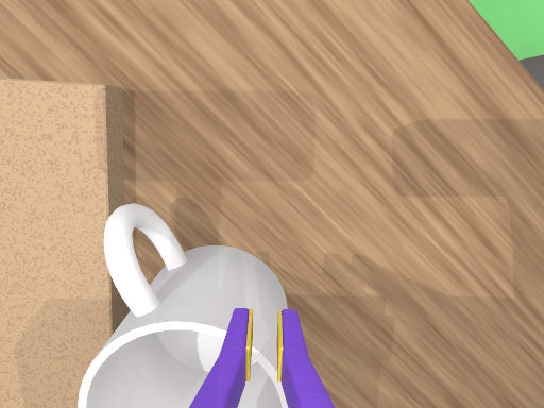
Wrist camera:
Along the optical axis, what's the offset from the mug at (184,305) to the point at (122,11)?

Approx. 3.9 centimeters

depth check: the point at (215,243) vs the point at (50,89), which is farther

The point at (215,243)

Say which is more distant from the camera: the point at (510,295) or the point at (228,284).

The point at (510,295)

In this picture, how far from the camera is the point at (508,339)?

Approx. 21.4 centimeters

Give me the depth of the point at (300,96).

Approx. 18.7 centimeters

Could you work out the distance between the point at (508,339) and the mug at (184,305)?

Approx. 17.7 centimeters

